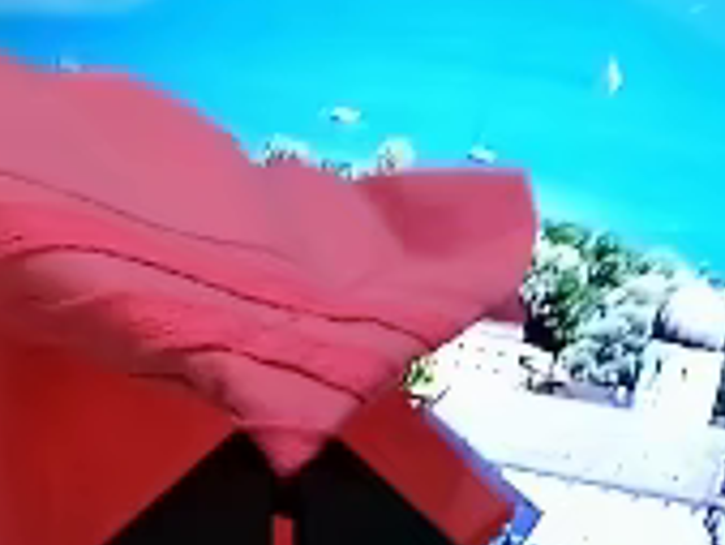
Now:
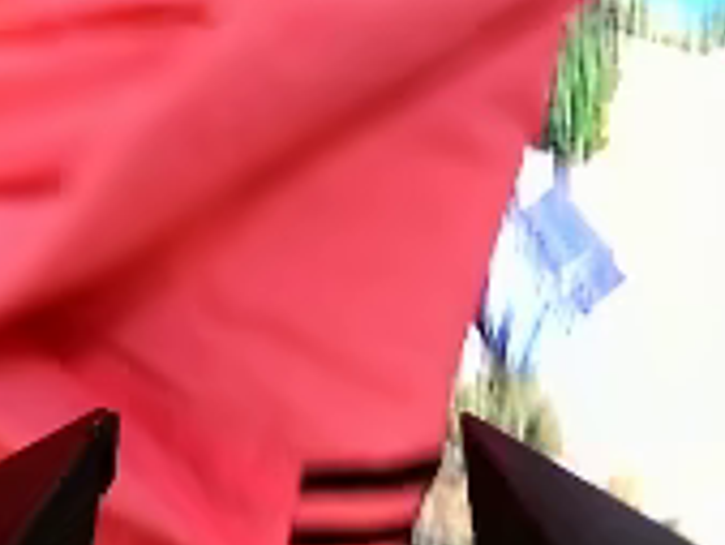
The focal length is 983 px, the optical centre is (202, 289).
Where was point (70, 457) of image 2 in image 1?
on the gripper
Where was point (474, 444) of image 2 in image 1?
on the gripper
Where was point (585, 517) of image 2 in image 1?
on the gripper
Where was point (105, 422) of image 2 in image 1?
on the gripper
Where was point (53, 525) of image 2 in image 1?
on the gripper
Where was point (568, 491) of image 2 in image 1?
on the gripper
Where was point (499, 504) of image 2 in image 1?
on the gripper
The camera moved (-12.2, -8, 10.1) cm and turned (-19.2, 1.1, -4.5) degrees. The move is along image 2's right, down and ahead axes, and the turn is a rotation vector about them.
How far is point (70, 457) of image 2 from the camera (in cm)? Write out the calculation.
Same point in image 1: it moves with the camera, so can't triangulate
Depth by eye ~ 14.4 cm
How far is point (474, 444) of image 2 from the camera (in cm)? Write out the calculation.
Same point in image 1: it moves with the camera, so can't triangulate
Depth by eye ~ 15.5 cm
